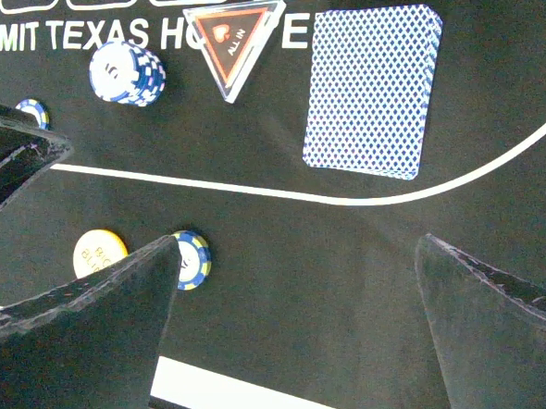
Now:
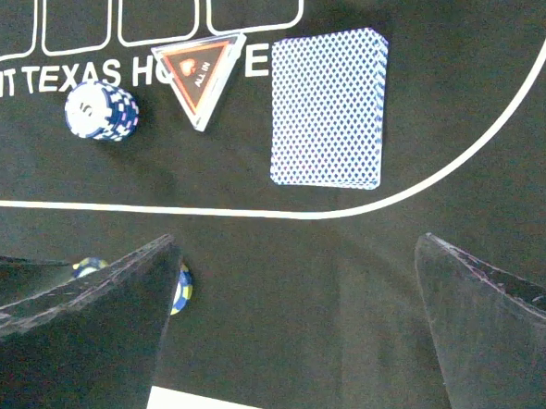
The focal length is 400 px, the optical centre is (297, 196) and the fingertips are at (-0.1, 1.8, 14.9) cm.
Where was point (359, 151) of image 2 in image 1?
[401, 138]
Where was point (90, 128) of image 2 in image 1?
[115, 91]
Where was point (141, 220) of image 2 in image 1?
[161, 191]
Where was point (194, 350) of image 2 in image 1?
[209, 327]
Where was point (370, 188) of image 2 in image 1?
[408, 178]
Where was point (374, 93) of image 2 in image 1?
[423, 77]
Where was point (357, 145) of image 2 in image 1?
[399, 132]
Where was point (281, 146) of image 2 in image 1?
[317, 126]
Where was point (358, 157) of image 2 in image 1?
[399, 145]
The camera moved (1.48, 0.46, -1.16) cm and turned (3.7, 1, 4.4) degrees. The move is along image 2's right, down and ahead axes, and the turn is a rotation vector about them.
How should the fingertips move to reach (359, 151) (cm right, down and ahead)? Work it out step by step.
Same point in image 1: (401, 138)
Lens distortion: small
Corrected for the turn = (401, 138) rotated by (-3.7, -1, -4.4) degrees = (389, 157)
Shift in x = 389 − 359 = 30 px
Pixels from centre = 389 − 297 = 92 px
Depth = (focal length × move right − pixels from centre × move ahead) / shift = (400 × 1.48 − 92 × (-1.16)) / 30 = (592 − (-106.72)) / 30 = 698.72 / 30 = 23.3 cm
Right of the camera = (x − centre x) × depth / focal length = (359 − 297) × 23.3 / 400 = 3.6 cm
Down from the camera = (y − centre y) × depth / focal length = (151 − 196) × 23.3 / 400 = -2.6 cm
Offset = (right, down, depth) − fingertips = (3.6, -2.6, 23.3) − (-0.1, 1.8, 14.9) = (3.7, -4.4, 8.4) cm
Between the fingers? no
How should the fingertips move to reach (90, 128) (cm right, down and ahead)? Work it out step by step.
Same point in image 1: (115, 91)
Lens distortion: small
Corrected for the turn = (115, 91) rotated by (-3.7, -1, -4.4) degrees = (103, 132)
Shift in x = 103 − 90 = 13 px
Pixels from centre = 103 − 297 = -194 px
Depth = (focal length × move right − pixels from centre × move ahead) / shift = (400 × 1.48 − (-194) × (-1.16)) / 13 = (592 − 225.04) / 13 = 366.96 / 13 = 28.2 cm
Right of the camera ≈ -14.8 cm
Down from the camera ≈ -4.9 cm
Offset = (right, down, depth) − fingertips = (-14.8, -4.9, 28.2) − (-0.1, 1.8, 14.9) = (-14.7, -6.7, 13.3) cm
Between the fingers? no
